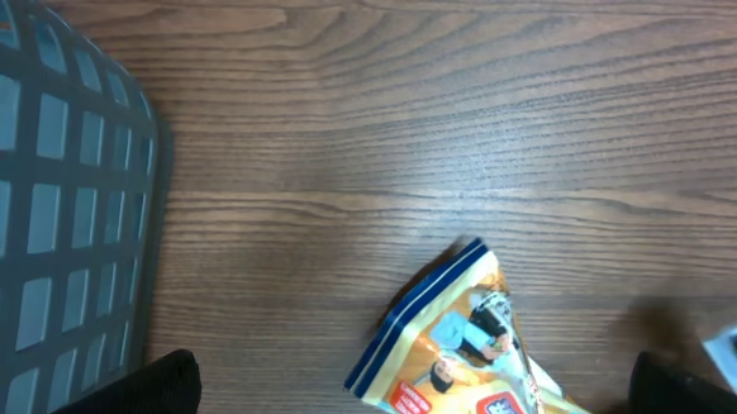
the packet offset left or right (m): right: 0.025
camera range to the packet (m): 0.252
